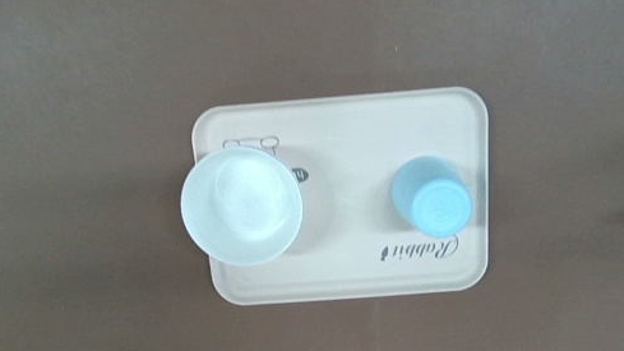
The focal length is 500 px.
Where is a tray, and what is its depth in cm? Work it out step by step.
Pixel: (347, 143)
Opposite edges: (337, 98), (353, 297)
Size in the image = sqrt((353 - 337)**2 + (297 - 98)**2) = 200 px
Actual size ~ 22.1 cm
Depth = focal length * actual size / size in the image = 500 * 22.1 / 200 = 55.2 cm
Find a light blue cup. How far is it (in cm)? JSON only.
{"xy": [430, 194], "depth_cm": 44.2}
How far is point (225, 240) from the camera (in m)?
0.513
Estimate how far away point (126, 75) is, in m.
0.507
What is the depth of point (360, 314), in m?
0.569
